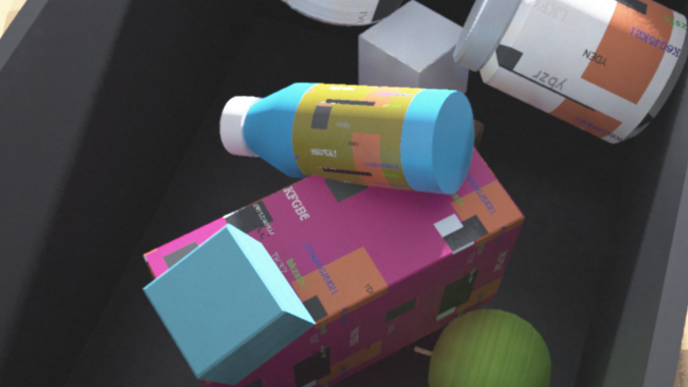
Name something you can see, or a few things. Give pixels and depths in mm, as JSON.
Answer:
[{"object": "box", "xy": [360, 276], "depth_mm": 426}, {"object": "jar", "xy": [573, 43], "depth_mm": 455}, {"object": "cube", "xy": [411, 52], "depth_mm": 511}, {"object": "bottle", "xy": [357, 134], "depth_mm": 426}]

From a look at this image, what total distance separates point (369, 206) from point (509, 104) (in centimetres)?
24.6

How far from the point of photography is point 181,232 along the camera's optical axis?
1.993 ft

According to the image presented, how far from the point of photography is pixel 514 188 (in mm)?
621

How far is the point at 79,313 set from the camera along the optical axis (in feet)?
1.79

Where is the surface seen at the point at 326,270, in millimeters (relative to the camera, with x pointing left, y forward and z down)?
(8, 428, 35)

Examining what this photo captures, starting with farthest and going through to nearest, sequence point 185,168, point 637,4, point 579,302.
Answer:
1. point 185,168
2. point 579,302
3. point 637,4

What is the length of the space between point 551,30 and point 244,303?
0.663 ft

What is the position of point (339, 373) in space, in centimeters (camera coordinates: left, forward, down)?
(0.2, 49.5, 9.4)

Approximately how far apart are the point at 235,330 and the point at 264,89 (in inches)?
12.95

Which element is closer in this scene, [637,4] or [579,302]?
[637,4]

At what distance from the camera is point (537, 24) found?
0.45 meters

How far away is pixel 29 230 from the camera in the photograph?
46.3 centimetres

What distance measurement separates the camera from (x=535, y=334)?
1.661ft

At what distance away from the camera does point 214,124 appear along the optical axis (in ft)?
2.14

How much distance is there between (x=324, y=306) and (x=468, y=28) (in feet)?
0.55

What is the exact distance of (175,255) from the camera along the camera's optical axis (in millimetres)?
431

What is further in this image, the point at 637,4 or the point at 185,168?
the point at 185,168
